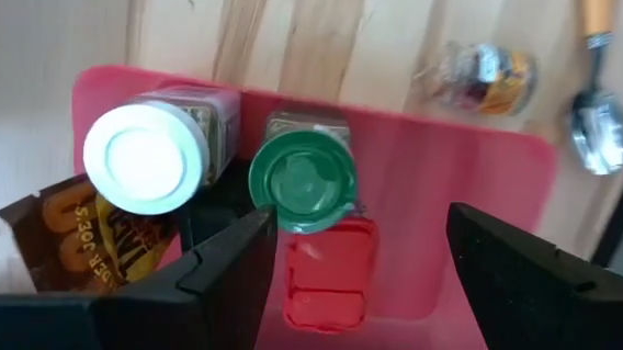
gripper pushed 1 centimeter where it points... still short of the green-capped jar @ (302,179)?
yep
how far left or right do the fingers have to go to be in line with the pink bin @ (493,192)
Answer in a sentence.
For the fingers to line up with the pink bin @ (493,192), the hand should shift 11.2 centimeters right.
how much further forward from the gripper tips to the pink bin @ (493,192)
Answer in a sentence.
The pink bin @ (493,192) lies ahead of the gripper tips, along the gripper axis, by 14.6 centimeters.
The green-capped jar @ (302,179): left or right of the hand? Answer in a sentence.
With the gripper as reference, the green-capped jar @ (302,179) sits to the left.
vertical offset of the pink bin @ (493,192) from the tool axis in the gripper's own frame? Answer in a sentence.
The TCP, moving up or down in the gripper's frame to center on the pink bin @ (493,192), needs to go 6.2 centimeters down.
